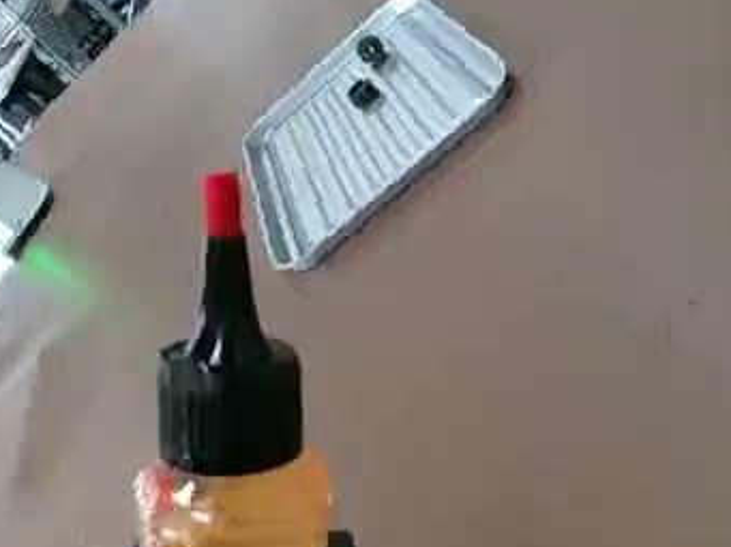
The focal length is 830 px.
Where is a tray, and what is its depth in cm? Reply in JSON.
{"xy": [406, 138], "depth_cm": 55.9}
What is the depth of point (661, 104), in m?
0.41
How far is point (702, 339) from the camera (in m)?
0.31
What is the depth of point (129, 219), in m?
0.89
